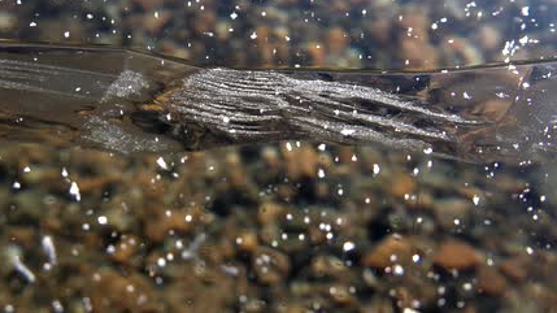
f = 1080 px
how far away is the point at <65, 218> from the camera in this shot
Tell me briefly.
About 0.653 m from the camera.

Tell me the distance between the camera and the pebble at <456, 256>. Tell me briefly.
0.655 m.

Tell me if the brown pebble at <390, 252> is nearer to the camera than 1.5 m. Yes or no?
Yes.

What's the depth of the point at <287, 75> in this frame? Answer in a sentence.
It's about 0.715 m away.

